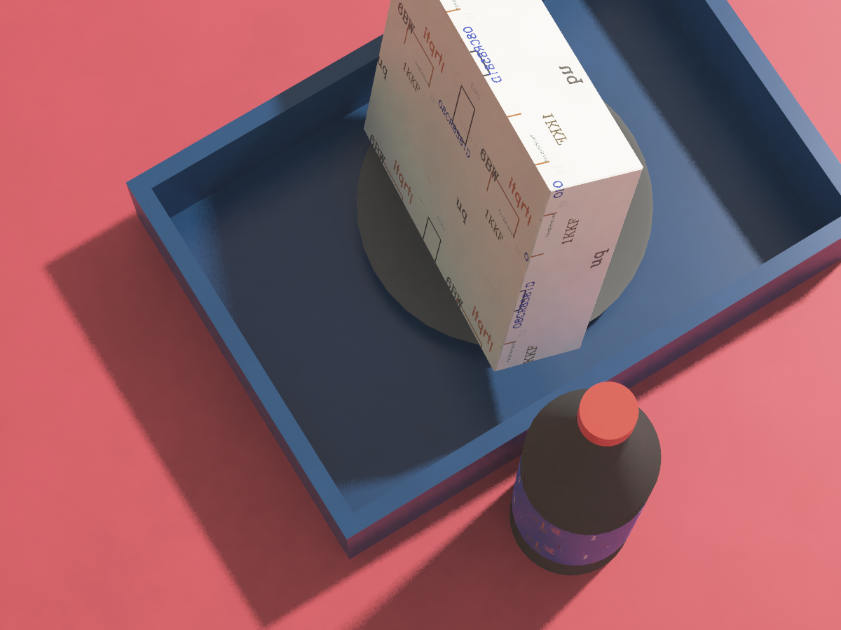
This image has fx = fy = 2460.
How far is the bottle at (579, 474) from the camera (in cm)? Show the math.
Actual size ≈ 7.3 cm
Opposite edges: (524, 447), (643, 507)
Size in pixels = √((643 − 524)² + (507 − 447)²) = 133 px
Depth = focal length × actual size / size in pixels = 2460 × 7.3 / 133 = 135.0 cm
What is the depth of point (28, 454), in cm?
153.7
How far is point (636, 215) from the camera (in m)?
1.559
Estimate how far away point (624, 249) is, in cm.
155.4
